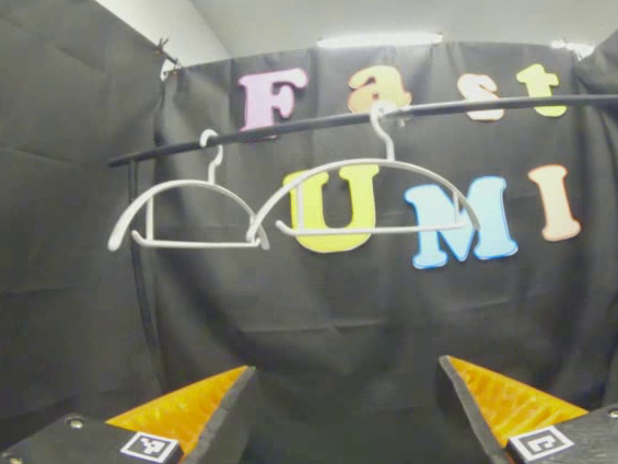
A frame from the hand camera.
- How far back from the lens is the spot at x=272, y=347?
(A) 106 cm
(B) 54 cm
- (A) 106 cm
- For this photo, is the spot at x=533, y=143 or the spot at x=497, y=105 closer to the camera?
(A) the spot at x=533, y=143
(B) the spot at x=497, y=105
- (B) the spot at x=497, y=105
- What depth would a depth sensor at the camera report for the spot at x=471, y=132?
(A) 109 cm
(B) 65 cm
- (A) 109 cm
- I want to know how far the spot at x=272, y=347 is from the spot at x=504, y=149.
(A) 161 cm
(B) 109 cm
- (B) 109 cm
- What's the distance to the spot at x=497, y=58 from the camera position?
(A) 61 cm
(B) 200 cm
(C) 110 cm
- (C) 110 cm
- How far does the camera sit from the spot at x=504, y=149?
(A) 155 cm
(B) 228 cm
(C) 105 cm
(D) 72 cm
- (C) 105 cm
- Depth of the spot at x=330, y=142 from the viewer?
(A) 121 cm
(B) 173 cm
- (A) 121 cm
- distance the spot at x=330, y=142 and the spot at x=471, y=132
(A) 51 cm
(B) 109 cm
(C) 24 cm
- (A) 51 cm
